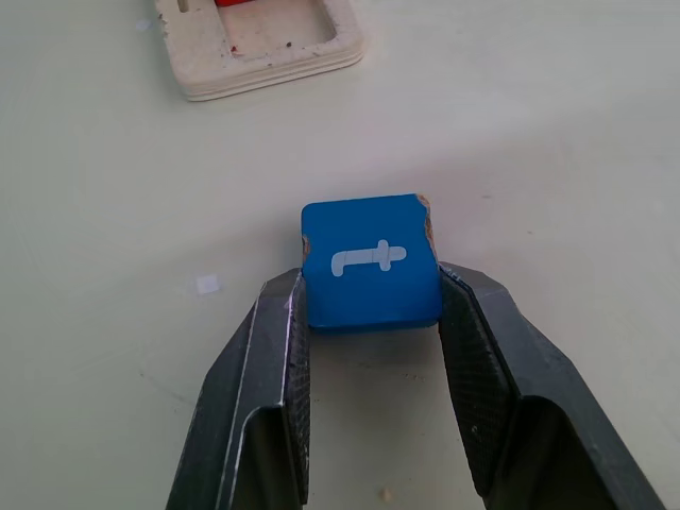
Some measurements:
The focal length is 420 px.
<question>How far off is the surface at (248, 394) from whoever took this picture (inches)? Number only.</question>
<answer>2.4</answer>
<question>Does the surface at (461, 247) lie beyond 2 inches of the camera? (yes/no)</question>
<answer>Yes</answer>
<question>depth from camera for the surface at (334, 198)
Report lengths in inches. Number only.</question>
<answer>4.5</answer>
